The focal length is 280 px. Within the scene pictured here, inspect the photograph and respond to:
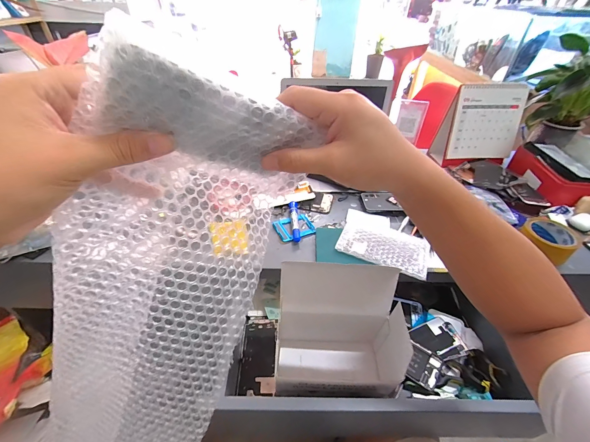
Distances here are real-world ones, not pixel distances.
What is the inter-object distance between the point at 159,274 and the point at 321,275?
0.911ft

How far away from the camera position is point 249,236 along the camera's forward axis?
301 mm

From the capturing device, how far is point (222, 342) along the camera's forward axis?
0.963 ft

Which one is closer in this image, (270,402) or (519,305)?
(519,305)

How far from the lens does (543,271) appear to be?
0.281 m

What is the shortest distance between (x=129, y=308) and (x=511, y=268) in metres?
0.362

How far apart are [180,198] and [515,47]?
276.8cm

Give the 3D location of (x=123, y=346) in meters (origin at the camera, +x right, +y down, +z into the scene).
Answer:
(-0.161, 0.118, 0.261)

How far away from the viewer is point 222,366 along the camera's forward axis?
0.979ft

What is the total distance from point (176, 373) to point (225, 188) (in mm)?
199

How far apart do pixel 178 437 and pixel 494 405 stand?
460mm

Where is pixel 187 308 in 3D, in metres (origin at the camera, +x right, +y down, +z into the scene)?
(-0.105, 0.086, 0.271)

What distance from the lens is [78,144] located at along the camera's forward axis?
178mm

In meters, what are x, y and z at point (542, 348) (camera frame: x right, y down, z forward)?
(0.256, 0.132, 0.288)

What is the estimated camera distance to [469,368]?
536mm

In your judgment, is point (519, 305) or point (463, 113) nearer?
point (519, 305)

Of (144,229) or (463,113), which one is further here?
(463,113)

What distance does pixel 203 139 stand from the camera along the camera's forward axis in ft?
0.725

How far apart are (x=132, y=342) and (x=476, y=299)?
367 millimetres

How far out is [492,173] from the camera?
2.693 ft

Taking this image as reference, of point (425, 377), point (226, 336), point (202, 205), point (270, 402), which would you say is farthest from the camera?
point (425, 377)

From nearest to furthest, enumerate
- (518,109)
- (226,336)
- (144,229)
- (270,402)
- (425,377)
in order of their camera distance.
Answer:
1. (144,229)
2. (226,336)
3. (270,402)
4. (425,377)
5. (518,109)

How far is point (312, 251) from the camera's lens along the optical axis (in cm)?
58.1
